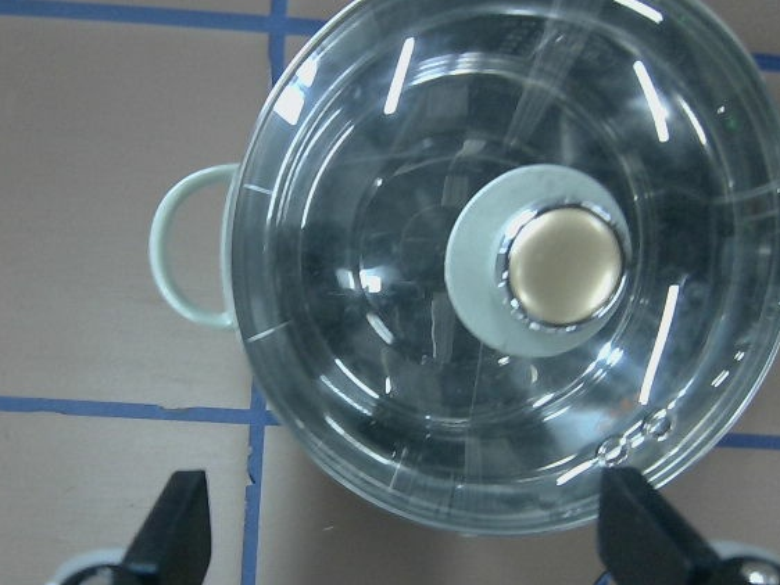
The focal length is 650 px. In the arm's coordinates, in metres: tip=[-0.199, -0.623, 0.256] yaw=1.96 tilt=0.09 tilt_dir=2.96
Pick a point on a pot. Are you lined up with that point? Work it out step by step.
Pot: at (505, 241)
Spot straight below the gripper: (366, 351)
Gap right in the image ≈ 0.042 m
Gap up in the image ≈ 0.060 m
Image right, in the arm's axes = (cos(yaw), sin(yaw)) = (cos(1.96), sin(1.96)) = (-0.379, 0.925)
Image up, in the arm's axes = (-sin(yaw), cos(yaw)) = (-0.925, -0.379)
Move = gap right × image right + gap up × image up = 0.042 × (-0.379, 0.925) + 0.060 × (-0.925, -0.379) = (-0.071, 0.016) m
Goal = tip + move = (-0.199, -0.623) + (-0.071, 0.016) = (-0.270, -0.607) m
Length of the move = √((-0.071)² + 0.016²) = 0.073 m
Lined up (within 0.02 m)? 0.073 ≥ 0.02, so no
